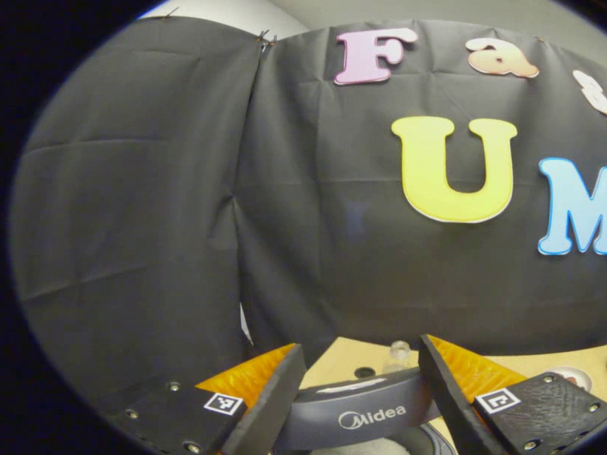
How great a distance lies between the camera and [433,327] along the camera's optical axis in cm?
56.2

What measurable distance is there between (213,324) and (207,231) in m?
0.342

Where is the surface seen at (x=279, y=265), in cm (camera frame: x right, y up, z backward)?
(-8.7, -14.6, -80.0)

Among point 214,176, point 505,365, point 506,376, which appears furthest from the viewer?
point 214,176

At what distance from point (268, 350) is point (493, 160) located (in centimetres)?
110.9

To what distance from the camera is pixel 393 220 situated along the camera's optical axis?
599 mm

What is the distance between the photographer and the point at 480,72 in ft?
1.373

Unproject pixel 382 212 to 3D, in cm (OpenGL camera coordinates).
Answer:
(21.0, 4.8, -61.1)

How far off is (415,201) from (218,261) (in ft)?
2.077

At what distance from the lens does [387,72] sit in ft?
1.877

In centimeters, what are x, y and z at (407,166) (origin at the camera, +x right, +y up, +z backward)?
(26.9, 19.1, -57.0)

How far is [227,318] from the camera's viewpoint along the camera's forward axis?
0.740 metres

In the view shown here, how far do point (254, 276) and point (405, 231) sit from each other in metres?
0.524

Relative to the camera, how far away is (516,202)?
1.401ft

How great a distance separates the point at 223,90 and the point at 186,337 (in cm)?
96.1

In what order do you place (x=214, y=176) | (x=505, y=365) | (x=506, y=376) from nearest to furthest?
(x=506, y=376) < (x=505, y=365) < (x=214, y=176)

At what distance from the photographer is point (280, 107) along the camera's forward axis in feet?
2.409

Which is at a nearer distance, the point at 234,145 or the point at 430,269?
the point at 430,269

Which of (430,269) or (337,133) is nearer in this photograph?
(430,269)

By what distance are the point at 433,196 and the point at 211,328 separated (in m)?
0.820

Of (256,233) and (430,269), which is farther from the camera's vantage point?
(256,233)

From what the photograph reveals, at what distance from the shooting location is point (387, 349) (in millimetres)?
626

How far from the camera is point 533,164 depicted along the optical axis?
38.5 centimetres
